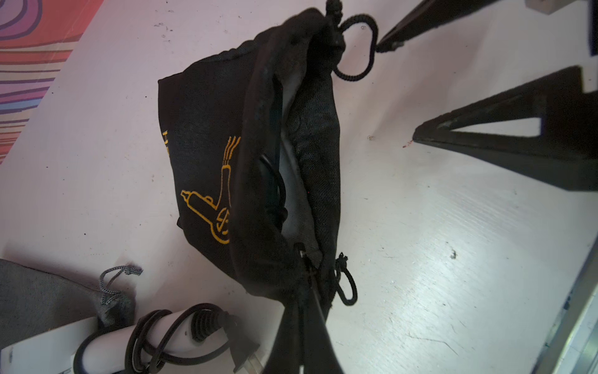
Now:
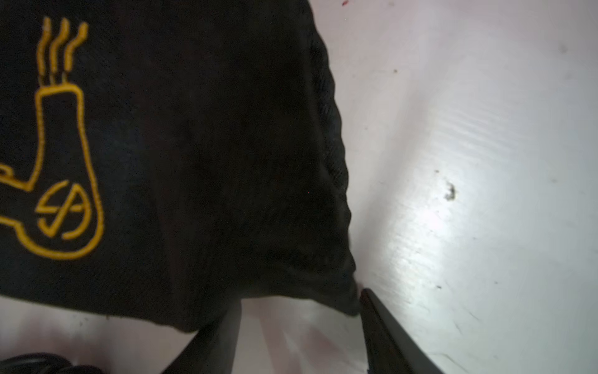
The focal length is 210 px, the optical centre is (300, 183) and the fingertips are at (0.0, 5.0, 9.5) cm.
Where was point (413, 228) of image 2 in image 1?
[432, 270]
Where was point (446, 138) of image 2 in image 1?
[453, 226]
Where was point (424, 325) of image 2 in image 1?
[435, 324]
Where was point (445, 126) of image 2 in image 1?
[453, 220]
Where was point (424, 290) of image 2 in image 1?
[436, 305]
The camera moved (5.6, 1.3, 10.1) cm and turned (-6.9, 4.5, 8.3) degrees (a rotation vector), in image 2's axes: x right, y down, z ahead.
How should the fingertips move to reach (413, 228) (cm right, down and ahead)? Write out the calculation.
Match in image 1: (432, 270)
Lens distortion: small
With the camera's turn undone = (432, 270) rotated by (6.9, -4.5, -8.3) degrees = (414, 222)
Disparity in y = 222 - 228 = -6 px, too small to triangulate
Depth ~ 9.6 cm
Right of the camera ~ 5.2 cm
Down from the camera ~ 1.9 cm
Offset = (right, down, depth) - fingertips = (5.2, 1.9, 9.6) - (0.0, 5.0, 9.5) = (5.2, -3.1, 0.1) cm
Between the fingers? no
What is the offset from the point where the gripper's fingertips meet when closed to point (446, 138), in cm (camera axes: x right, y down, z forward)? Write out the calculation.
Match in image 1: (453, 226)
Lens distortion: small, but non-square pixels can throw off triangulation
Depth ~ 9.4 cm
Right of the camera = (x - centre x) * depth / focal length = (446 - 300) * 9.4 / 210 = 6.5 cm
Down from the camera = (y - centre y) * depth / focal length = (138 - 183) * 9.4 / 210 = -2.0 cm
Offset = (right, down, depth) - fingertips = (6.5, -2.0, 9.4) - (0.0, 5.0, 9.5) = (6.5, -7.0, -0.1) cm
Between the fingers? no
